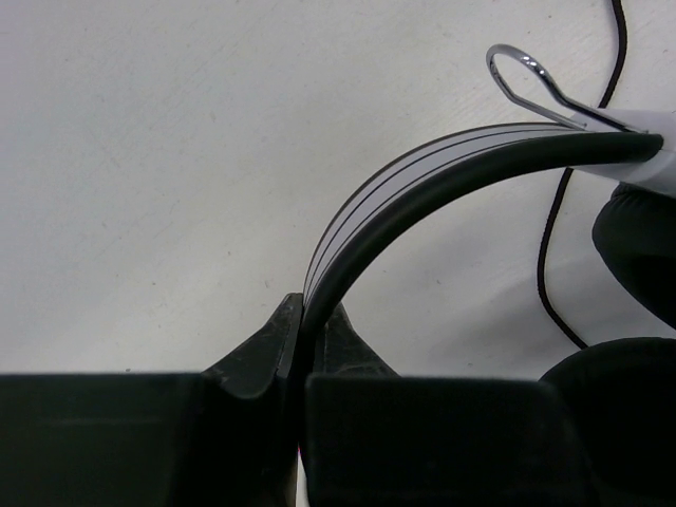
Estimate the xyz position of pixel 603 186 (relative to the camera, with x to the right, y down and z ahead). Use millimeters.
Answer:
(176, -46, 263)

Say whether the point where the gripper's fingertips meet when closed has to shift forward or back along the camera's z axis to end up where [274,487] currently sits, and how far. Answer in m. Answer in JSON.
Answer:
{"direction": "back", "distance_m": 0.074}

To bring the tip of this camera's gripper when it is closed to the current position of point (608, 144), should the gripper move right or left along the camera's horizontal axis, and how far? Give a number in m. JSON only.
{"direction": "right", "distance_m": 0.067}

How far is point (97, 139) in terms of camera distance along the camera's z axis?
0.404m

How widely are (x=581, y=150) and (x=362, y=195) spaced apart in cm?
5.7

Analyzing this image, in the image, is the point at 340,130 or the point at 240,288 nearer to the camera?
the point at 340,130

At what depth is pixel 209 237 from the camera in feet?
1.230

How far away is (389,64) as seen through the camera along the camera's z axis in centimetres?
29.9

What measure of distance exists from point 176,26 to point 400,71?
20.4 cm

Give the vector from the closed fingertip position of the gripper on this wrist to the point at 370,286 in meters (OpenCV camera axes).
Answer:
(0.037, 0.006, 0.179)

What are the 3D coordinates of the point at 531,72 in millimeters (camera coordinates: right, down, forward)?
(132, -121, 268)

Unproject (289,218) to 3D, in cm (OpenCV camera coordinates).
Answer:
(-3.3, -3.3, 34.5)

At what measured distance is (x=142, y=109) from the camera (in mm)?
380

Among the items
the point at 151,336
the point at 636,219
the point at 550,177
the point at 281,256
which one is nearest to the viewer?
the point at 636,219

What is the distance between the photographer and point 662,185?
0.328 ft

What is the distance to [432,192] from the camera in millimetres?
96

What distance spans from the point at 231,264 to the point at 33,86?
0.951 ft

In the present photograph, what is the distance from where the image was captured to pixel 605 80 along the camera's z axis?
0.836 ft

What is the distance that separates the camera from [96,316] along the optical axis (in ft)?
1.444

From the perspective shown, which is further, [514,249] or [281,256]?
[281,256]

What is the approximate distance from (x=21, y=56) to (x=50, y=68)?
0.136 ft

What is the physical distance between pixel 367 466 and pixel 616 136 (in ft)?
0.314

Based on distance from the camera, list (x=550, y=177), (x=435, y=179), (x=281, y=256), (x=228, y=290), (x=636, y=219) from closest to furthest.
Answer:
(x=435, y=179) → (x=636, y=219) → (x=550, y=177) → (x=281, y=256) → (x=228, y=290)

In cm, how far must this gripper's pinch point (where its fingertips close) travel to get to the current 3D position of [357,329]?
19.5

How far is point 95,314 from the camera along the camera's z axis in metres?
0.440

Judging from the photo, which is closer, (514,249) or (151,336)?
(514,249)

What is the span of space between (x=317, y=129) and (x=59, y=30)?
292 mm
